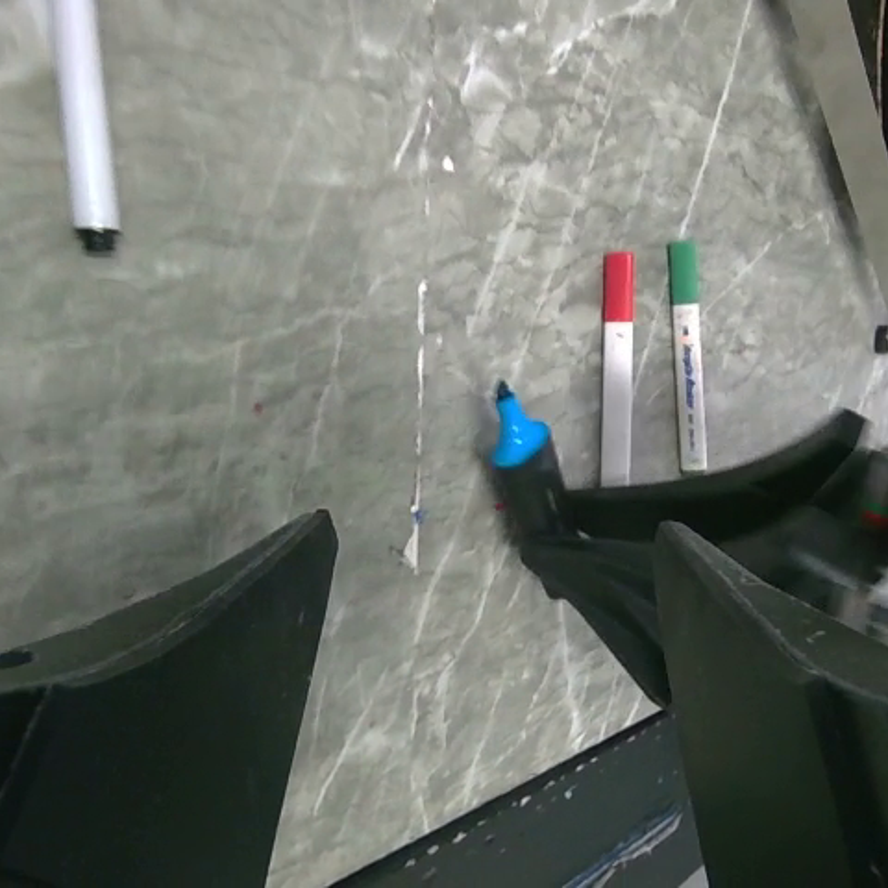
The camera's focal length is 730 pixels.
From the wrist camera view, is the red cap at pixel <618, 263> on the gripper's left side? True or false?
false
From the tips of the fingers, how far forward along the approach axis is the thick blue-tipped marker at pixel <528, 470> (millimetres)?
79 mm
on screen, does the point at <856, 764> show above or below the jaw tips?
below
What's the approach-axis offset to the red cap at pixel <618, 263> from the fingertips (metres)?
0.184 m
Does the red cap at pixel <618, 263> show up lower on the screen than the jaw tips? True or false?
false
